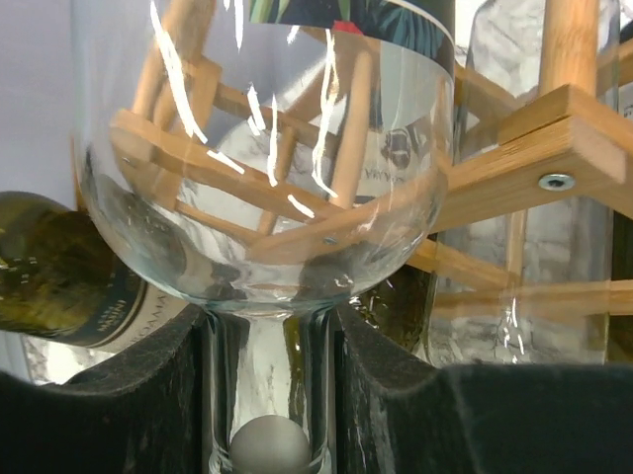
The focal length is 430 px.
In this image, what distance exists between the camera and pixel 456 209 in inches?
5.29

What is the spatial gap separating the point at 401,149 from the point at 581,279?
0.126 meters

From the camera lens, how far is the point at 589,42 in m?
0.112

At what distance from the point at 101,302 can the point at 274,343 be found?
167mm

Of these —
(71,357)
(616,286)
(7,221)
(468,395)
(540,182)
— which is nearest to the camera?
(468,395)

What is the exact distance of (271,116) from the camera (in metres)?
0.087

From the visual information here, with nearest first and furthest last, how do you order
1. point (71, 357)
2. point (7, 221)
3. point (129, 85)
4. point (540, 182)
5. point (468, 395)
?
point (468, 395) → point (129, 85) → point (540, 182) → point (7, 221) → point (71, 357)

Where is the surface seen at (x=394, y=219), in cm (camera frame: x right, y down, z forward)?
(1.8, -0.4, 10.0)

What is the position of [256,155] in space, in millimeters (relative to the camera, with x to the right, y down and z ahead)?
(-12, -16, 86)

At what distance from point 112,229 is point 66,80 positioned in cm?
35.4

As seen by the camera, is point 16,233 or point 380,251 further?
point 16,233

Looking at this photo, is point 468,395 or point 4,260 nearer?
point 468,395

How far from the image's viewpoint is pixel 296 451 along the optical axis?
106mm

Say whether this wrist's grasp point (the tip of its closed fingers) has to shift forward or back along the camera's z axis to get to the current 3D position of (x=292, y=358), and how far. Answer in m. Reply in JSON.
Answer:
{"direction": "back", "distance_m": 0.040}

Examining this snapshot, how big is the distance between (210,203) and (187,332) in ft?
0.107

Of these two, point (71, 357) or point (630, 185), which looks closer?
point (630, 185)

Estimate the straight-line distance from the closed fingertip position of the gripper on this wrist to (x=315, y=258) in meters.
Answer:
0.058

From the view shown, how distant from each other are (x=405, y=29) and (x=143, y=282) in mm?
220

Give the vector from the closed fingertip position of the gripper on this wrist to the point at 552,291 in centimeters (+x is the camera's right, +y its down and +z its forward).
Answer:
(11.2, 0.3, 3.5)

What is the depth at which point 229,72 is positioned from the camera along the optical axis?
8.4 cm

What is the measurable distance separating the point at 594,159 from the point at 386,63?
0.169 feet

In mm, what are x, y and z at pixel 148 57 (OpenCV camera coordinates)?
(-34, -36, 84)

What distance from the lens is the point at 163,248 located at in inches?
3.57

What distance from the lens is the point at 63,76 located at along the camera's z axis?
0.365 meters

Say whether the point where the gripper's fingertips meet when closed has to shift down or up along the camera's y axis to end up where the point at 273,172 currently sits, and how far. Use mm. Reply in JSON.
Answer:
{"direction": "up", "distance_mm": 33}

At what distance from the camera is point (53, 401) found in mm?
41

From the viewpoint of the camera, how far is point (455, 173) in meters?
0.126
